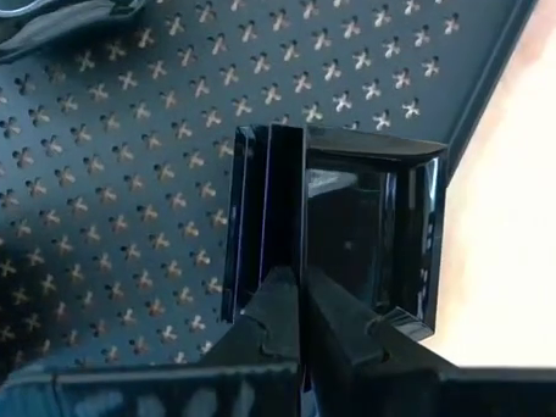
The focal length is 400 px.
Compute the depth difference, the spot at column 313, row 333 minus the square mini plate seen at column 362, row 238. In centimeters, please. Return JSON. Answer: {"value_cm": -4.5}
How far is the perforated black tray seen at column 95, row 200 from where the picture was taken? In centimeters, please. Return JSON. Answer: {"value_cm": 14.0}
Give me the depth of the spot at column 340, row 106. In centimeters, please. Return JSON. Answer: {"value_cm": 14.0}
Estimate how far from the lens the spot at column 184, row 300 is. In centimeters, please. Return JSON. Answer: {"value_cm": 14.6}
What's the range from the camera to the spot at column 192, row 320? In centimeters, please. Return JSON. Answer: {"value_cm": 14.6}
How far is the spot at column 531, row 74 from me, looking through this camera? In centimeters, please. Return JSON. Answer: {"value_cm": 14.5}
